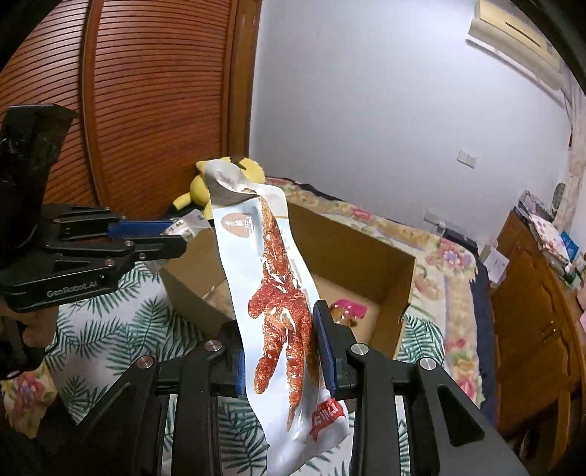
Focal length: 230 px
the spot at pixel <431, 170>/the spot at pixel <340, 312> closer to camera ... spot at pixel <340, 312>
point-to-point distance the spot at pixel <396, 63>–the spot at pixel <340, 312> (cm) ... 183
depth gap the spot at pixel <390, 170> vs the spot at pixel <155, 224> (cm) ... 155
foreground pick, the spot at pixel <396, 63> vs the spot at pixel <434, 252> ... spot at pixel <434, 252>
